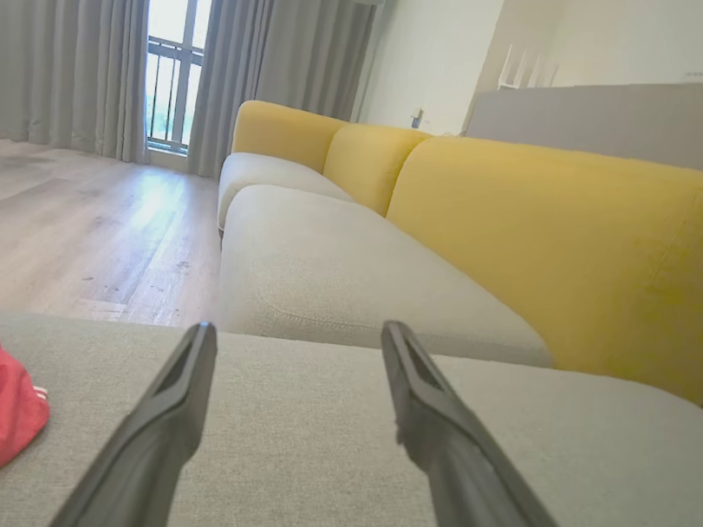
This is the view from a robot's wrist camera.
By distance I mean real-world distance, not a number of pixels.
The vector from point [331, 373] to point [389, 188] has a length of 146.5 cm.
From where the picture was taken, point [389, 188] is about 179.6 cm away.
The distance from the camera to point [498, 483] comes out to 6.4 cm.
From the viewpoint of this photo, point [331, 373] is 40.0 cm away.
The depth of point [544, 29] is 188.5 cm.
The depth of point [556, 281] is 87.4 cm.
